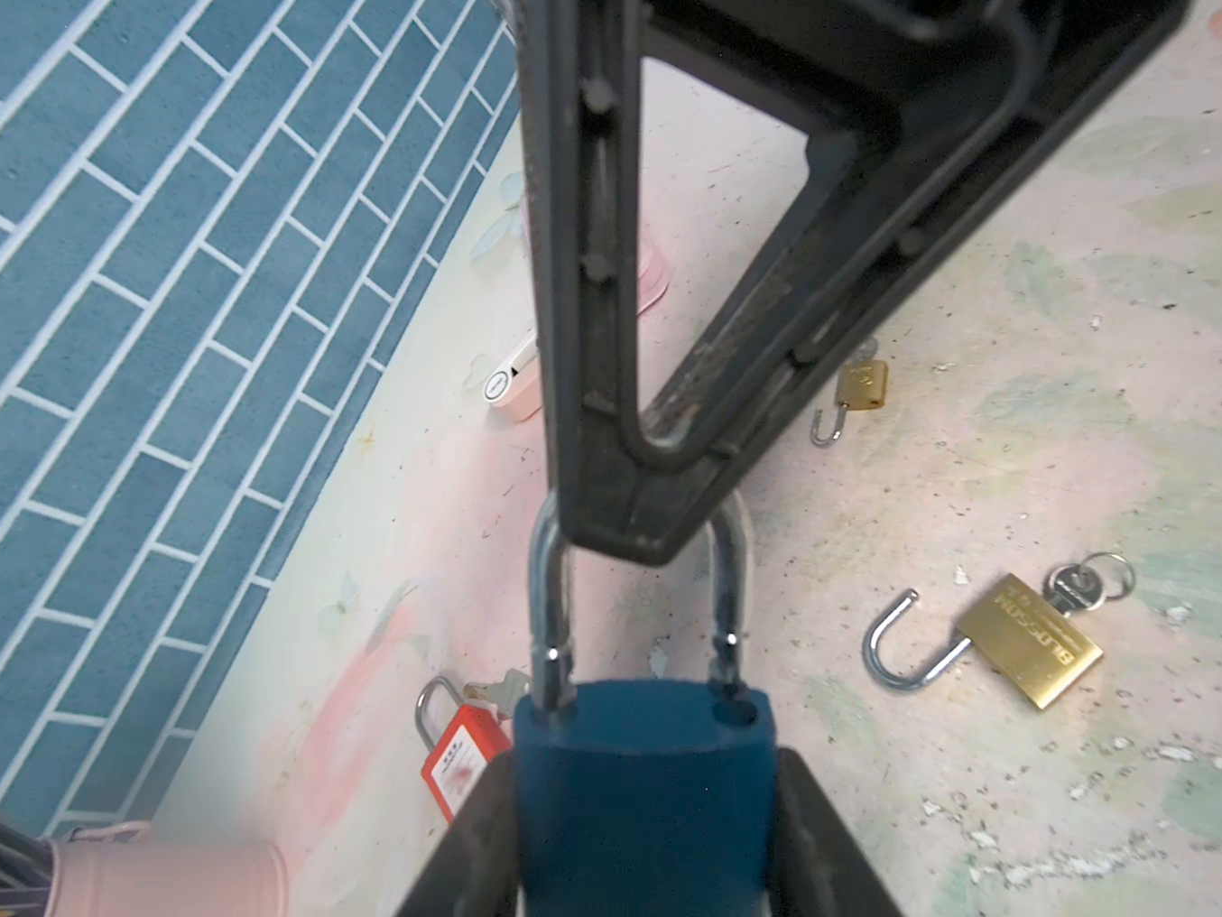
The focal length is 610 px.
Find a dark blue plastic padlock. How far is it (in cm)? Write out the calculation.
Position in the image: (643, 782)
Opposite edges: (521, 705), (769, 705)
Span in the image = 769 - 521 = 248 px
Actual span ~ 3.6 cm
Depth = focal length * actual span / span in the image = 610 * 3.6 / 248 = 8.9 cm
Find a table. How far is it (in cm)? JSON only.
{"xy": [1205, 397], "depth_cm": 21.8}
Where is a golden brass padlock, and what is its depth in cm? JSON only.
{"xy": [1028, 641], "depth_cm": 20.6}
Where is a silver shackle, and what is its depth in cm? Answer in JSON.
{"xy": [551, 583], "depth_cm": 8.3}
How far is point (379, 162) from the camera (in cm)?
61.0
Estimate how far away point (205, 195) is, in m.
0.501
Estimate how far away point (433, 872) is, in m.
0.070
